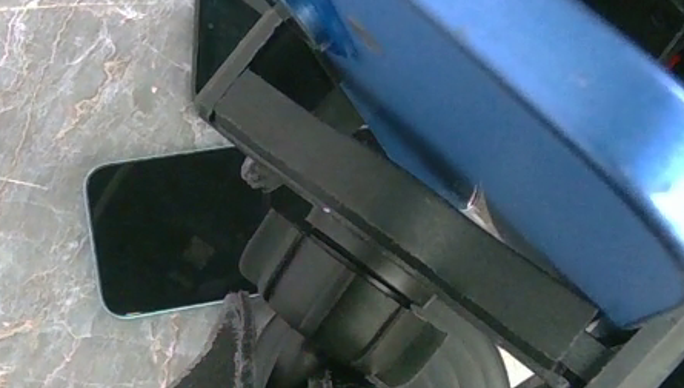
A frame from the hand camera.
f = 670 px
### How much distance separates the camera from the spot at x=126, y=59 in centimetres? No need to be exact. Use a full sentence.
The range from the camera to the spot at x=126, y=59 is 31 centimetres.

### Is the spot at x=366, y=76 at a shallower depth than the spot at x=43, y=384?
yes

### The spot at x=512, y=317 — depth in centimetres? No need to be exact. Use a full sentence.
The range from the camera to the spot at x=512, y=317 is 10 centimetres.

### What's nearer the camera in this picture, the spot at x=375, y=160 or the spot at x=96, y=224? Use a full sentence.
For the spot at x=375, y=160 versus the spot at x=96, y=224, closer to the camera is the spot at x=375, y=160.

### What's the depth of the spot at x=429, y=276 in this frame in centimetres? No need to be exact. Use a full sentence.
By my estimate, the spot at x=429, y=276 is 10 centimetres from the camera.

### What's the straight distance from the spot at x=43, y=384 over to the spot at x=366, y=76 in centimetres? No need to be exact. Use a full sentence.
The segment joining the spot at x=43, y=384 and the spot at x=366, y=76 has a length of 24 centimetres.

